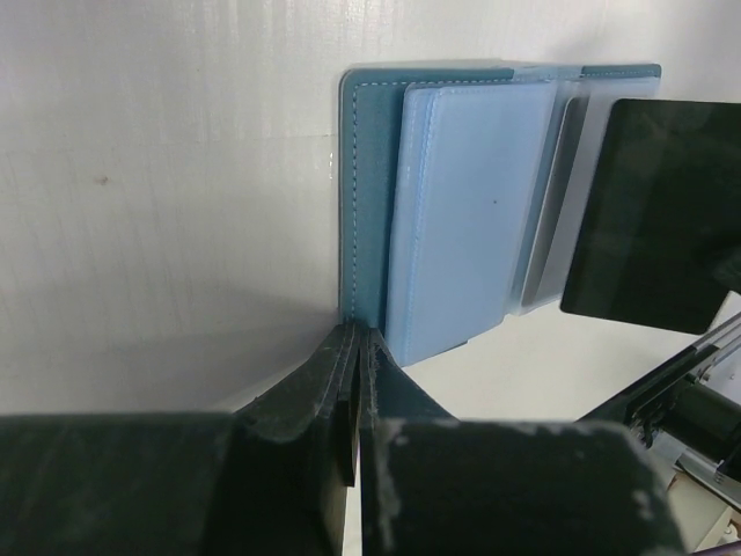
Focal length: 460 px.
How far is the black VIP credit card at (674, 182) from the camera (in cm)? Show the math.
Actual size: about 8.2 cm
Endpoints: (638, 323), (695, 102)
Size in the image = sqrt((695 - 638)^2 + (323 - 102)^2) = 228 px
Distance = focal length * actual size / size in the image = 460 * 8.2 / 228 = 16.5 cm
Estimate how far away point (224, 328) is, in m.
0.12
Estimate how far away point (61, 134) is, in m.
0.09
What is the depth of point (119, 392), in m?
0.11
